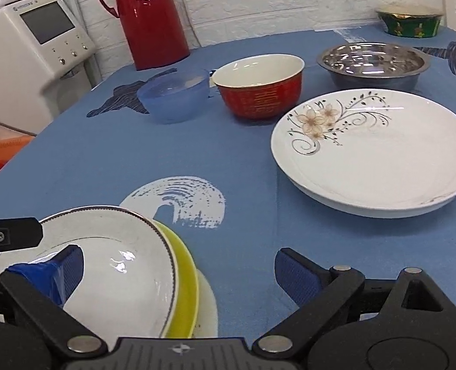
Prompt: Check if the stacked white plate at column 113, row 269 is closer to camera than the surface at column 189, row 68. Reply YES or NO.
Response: YES.

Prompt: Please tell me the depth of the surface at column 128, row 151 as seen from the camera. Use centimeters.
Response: 38.2 centimeters.

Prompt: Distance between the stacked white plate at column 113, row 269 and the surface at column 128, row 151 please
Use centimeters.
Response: 20.5 centimeters.

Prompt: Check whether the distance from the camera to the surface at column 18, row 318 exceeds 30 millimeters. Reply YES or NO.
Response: YES.

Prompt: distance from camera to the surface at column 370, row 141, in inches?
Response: 11.2 inches.

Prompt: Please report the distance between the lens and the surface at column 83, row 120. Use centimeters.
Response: 52.2 centimeters.

